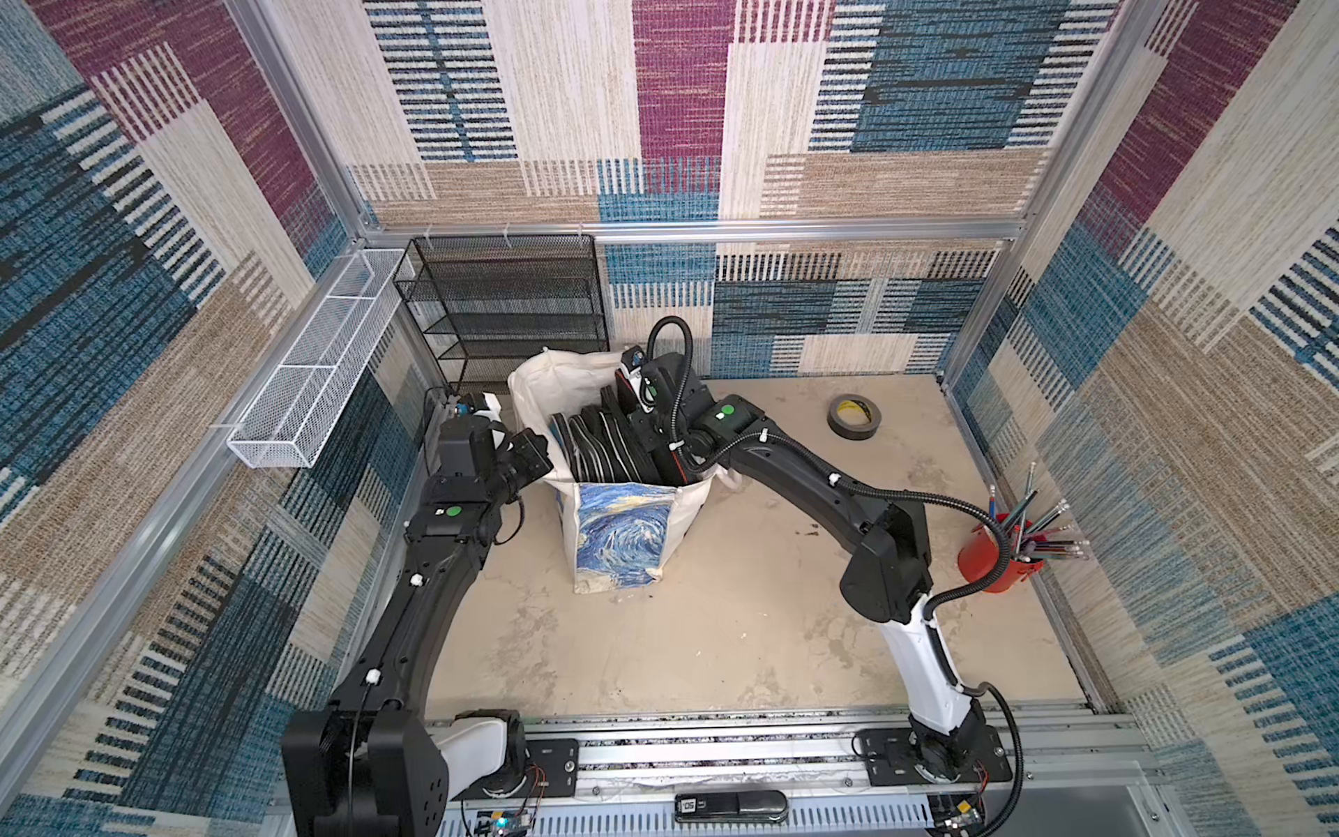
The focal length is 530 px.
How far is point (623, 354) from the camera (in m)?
0.77
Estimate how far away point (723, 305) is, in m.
1.11
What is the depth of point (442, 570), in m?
0.52
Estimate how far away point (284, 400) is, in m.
0.72
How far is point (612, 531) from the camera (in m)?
0.81
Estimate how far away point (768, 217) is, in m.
0.96
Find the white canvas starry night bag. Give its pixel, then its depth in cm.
(616, 537), 81.6 cm
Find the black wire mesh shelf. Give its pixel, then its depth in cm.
(486, 305), 110.2 cm
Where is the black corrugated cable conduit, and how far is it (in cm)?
(653, 344), 74.4 cm
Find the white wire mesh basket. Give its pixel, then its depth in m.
(288, 423), 0.715 m
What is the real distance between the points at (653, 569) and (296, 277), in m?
0.72
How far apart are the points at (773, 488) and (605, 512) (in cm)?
26.5
